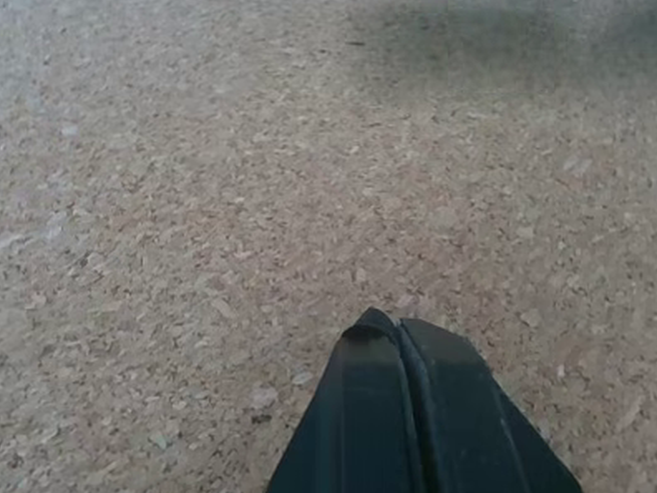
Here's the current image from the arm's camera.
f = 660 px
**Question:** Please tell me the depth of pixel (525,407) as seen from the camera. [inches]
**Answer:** 4.0 inches

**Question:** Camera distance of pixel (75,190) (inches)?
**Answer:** 5.3 inches

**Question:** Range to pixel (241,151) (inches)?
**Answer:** 5.7 inches

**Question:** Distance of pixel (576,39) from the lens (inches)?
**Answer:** 7.3 inches

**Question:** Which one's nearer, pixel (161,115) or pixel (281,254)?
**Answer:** Pixel (281,254)

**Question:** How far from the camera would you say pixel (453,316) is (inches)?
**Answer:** 4.5 inches

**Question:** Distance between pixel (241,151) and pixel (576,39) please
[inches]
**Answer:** 4.1 inches

